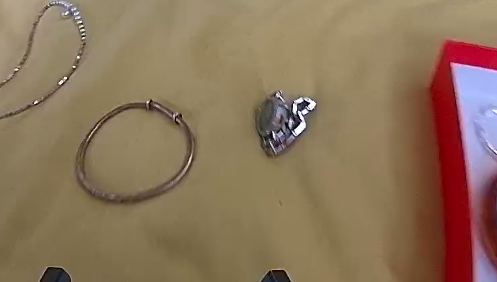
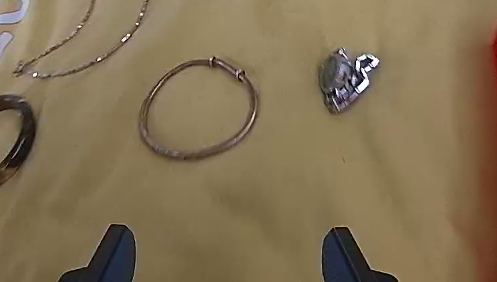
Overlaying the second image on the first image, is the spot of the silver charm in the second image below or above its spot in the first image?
above
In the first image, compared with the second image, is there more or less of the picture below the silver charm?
less
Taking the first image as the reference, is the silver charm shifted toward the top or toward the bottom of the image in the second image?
toward the top
